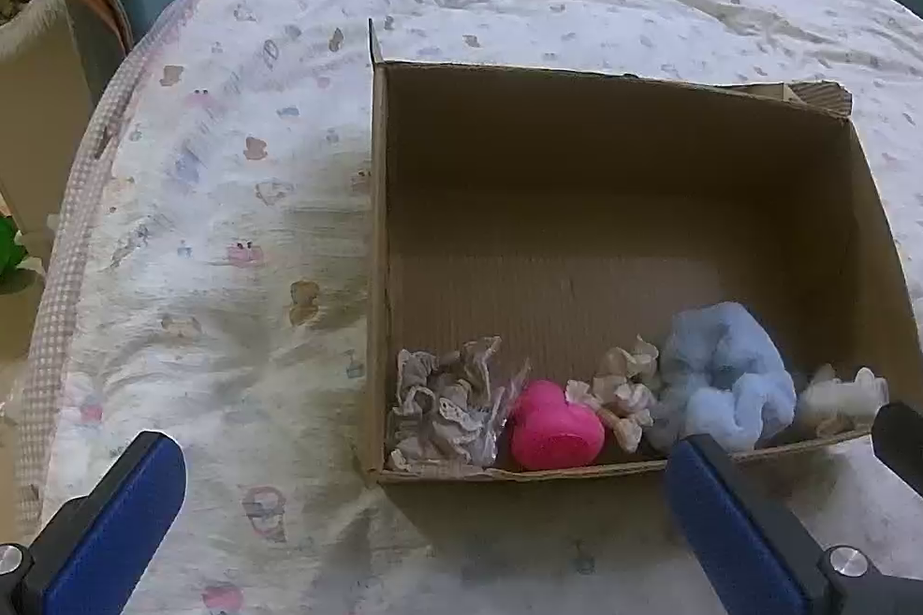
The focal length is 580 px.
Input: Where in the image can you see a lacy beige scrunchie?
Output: <442, 402>
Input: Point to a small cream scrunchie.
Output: <624, 389>
